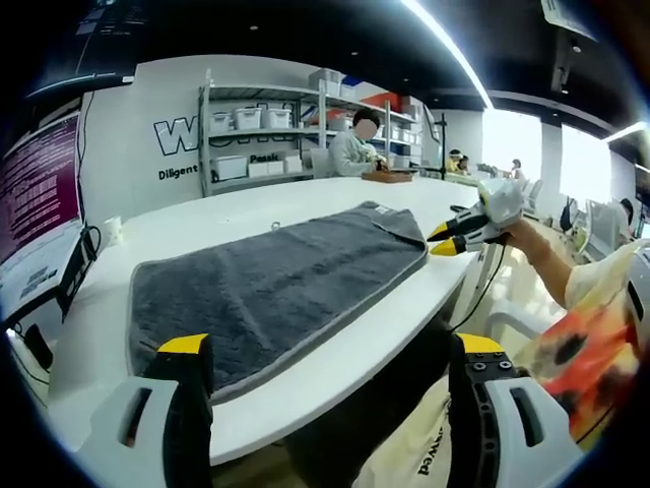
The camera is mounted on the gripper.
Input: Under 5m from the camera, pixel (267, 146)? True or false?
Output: true
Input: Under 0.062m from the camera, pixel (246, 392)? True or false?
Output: false
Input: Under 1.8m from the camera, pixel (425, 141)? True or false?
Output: false
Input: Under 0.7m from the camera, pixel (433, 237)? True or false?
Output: true
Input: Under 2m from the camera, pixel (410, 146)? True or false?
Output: false
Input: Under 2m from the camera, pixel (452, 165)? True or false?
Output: false
